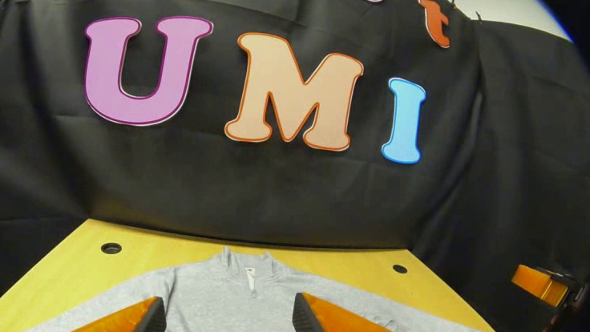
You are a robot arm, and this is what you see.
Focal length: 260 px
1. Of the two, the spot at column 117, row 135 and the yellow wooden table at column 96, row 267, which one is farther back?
spot at column 117, row 135
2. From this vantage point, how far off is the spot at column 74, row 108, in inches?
17.5
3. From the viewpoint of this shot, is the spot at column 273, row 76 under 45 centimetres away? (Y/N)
N.
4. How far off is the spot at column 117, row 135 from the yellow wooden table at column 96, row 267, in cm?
36.0
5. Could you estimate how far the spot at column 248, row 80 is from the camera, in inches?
22.0
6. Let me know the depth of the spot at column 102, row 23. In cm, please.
40.6
